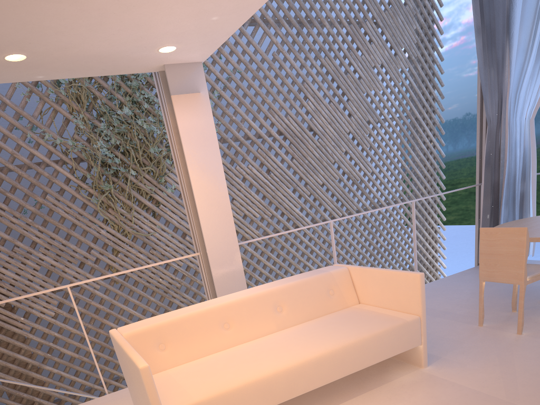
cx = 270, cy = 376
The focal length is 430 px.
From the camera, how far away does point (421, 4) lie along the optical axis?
4117 mm

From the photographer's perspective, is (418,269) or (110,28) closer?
(110,28)

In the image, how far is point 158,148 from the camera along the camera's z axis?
121 inches

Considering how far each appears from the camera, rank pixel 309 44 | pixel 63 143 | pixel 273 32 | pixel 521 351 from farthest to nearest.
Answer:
1. pixel 273 32
2. pixel 309 44
3. pixel 63 143
4. pixel 521 351

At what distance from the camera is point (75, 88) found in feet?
8.99

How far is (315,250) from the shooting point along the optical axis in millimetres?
4118

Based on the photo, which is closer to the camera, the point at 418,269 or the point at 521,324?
the point at 521,324

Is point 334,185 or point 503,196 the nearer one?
point 503,196

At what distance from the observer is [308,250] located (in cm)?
548

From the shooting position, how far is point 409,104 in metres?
4.35

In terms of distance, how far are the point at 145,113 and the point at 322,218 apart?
1.79 m

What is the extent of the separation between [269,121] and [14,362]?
3.72m

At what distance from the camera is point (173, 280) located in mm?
3473

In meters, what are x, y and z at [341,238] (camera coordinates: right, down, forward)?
(0.71, -1.39, 4.34)

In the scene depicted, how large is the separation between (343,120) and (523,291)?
10.1 ft

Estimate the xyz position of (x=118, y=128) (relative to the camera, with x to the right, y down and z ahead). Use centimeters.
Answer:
(-102, -168, 293)

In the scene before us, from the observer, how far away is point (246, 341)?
158cm

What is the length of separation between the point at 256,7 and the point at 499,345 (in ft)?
4.49

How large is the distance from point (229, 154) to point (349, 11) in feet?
5.86

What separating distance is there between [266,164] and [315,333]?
8.78 ft

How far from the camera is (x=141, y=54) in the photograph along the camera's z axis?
1.43 meters

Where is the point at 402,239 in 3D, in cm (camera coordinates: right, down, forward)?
(148, -153, 484)

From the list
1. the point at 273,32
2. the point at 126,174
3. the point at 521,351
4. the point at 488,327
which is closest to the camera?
the point at 521,351
